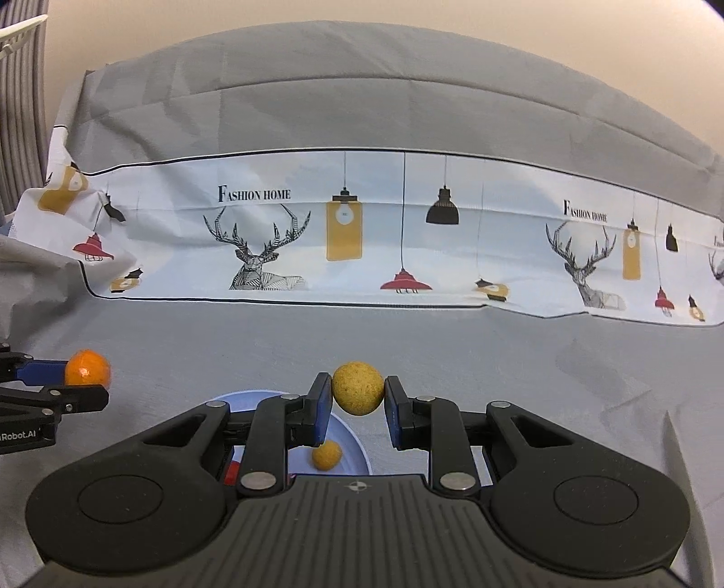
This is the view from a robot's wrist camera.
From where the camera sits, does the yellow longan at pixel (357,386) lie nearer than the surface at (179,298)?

Yes.

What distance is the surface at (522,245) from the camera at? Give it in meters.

The distance from the camera to the surface at (522,245) is 0.572 m.

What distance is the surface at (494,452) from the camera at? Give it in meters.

Looking through the camera, the surface at (494,452) is about 0.080 m away.

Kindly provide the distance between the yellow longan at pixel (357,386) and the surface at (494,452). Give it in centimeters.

Going straight from the yellow longan at pixel (357,386) to the surface at (494,452) covers 6.7 cm.

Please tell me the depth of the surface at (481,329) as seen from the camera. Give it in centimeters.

The z-distance from the camera to the surface at (481,329) is 45.6 cm.

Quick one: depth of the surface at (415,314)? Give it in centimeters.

Relative to the camera, the surface at (415,314) sits at a depth of 48.1 cm.

